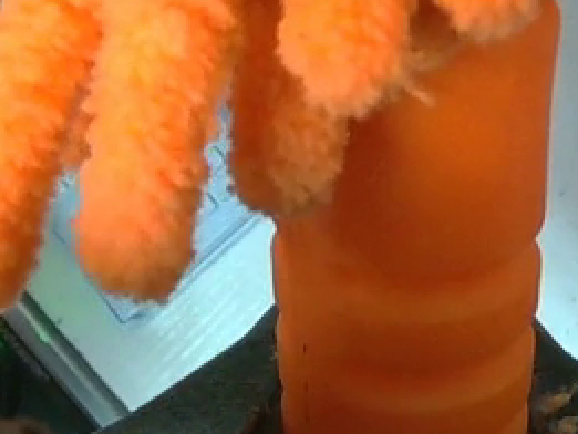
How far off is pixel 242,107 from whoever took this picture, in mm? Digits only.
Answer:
65
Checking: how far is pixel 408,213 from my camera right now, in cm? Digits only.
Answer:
7.1
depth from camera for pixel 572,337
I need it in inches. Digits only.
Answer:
11.5
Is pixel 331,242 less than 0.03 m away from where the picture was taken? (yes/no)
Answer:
No
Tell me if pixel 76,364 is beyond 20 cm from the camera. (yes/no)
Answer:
Yes
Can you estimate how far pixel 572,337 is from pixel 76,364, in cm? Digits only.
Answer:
18.8
